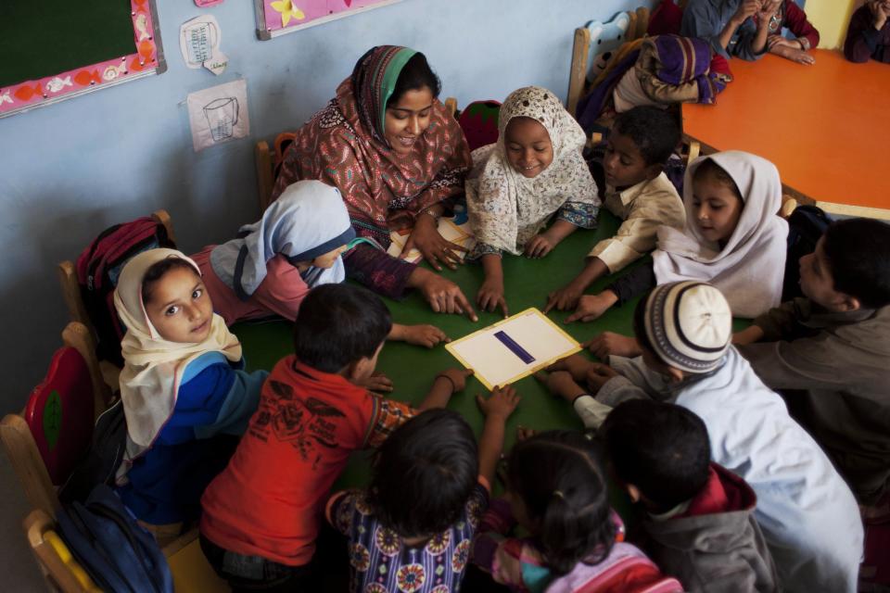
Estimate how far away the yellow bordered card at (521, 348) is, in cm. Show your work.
Endpoints: (445, 346), (582, 348)
True size ~ 34.8 cm
Apparent size = sqrt((582 - 445)**2 + (348 - 346)**2) = 137 px
Focal length ~ 730 px
Distance from the camera = focal length * true size / apparent size = 730 * 34.8 / 137 = 185.4 cm
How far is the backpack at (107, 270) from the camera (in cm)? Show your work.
Endpoints: (160, 219), (97, 356)
True size ~ 38.8 cm
Apparent size = sqrt((160 - 97)**2 + (356 - 219)**2) = 151 px
Distance from the camera = focal length * true size / apparent size = 730 * 38.8 / 151 = 187.6 cm
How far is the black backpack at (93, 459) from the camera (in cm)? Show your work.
Endpoints: (119, 398), (64, 504)
True size ~ 26.1 cm
Apparent size = sqrt((119 - 64)**2 + (504 - 398)**2) = 119 px
Distance from the camera = focal length * true size / apparent size = 730 * 26.1 / 119 = 160.1 cm
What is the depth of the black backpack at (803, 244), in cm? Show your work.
Endpoints: (822, 210), (783, 301)
True size ~ 31.0 cm
Apparent size = sqrt((822 - 783)**2 + (301 - 210)**2) = 99 px
Distance from the camera = focal length * true size / apparent size = 730 * 31.0 / 99 = 228.6 cm
